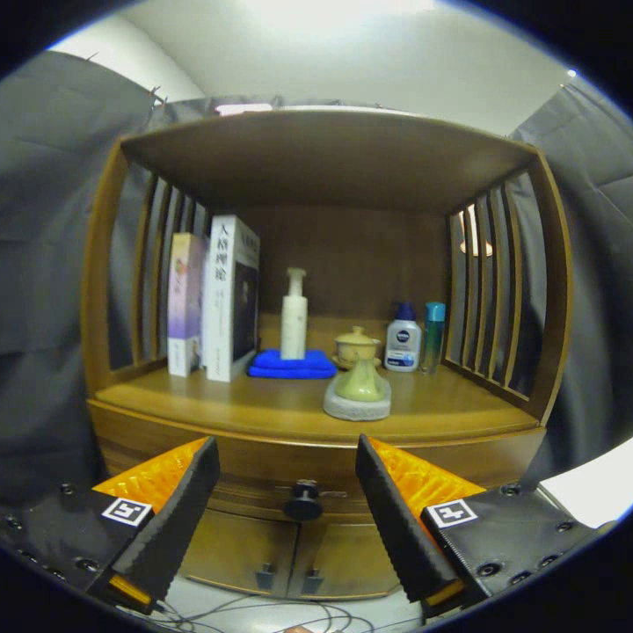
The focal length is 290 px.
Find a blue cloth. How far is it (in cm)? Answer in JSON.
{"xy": [314, 367], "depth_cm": 43.4}
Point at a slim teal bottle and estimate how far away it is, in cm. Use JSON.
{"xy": [435, 309], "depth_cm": 44.8}
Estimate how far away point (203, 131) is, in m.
0.261
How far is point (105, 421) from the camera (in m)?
0.265
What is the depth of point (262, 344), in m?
0.592
